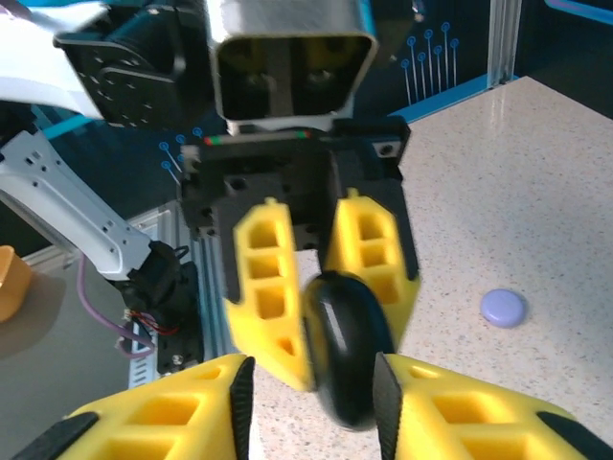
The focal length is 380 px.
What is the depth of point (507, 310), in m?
0.444
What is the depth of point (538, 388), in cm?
39.8
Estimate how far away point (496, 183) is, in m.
0.605
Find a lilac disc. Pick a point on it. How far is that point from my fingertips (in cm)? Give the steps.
Where the fingertips would meet: at (313, 373), depth ≈ 9.3 cm
Lilac disc: at (503, 307), depth ≈ 44.7 cm
Forward = object depth - fingertip depth = 44.7 - 9.3 = 35.4 cm
Right of the fingertips ≈ 23.3 cm
Down from the fingertips ≈ 5.3 cm
Distance = √(forward² + right² + down²) = √(35.4² + 23.3² + 5.3²) = 42.7 cm
